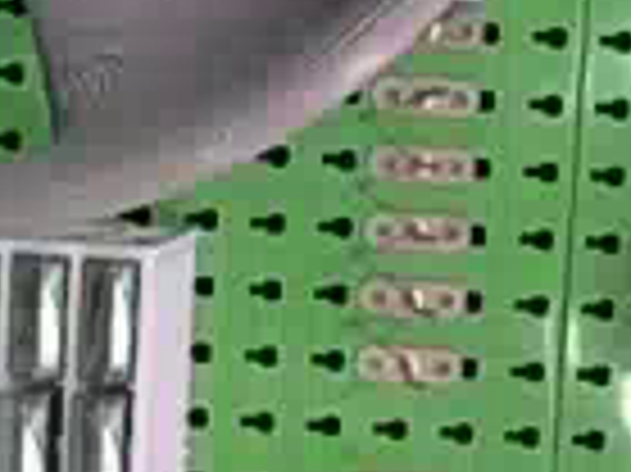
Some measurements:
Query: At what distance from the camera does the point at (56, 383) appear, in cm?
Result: 58.7
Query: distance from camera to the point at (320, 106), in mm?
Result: 188
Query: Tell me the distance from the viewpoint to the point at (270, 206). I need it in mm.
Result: 730
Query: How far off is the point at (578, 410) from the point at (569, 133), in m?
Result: 0.208
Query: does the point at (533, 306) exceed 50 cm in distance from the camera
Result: Yes.
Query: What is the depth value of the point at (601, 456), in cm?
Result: 73.4
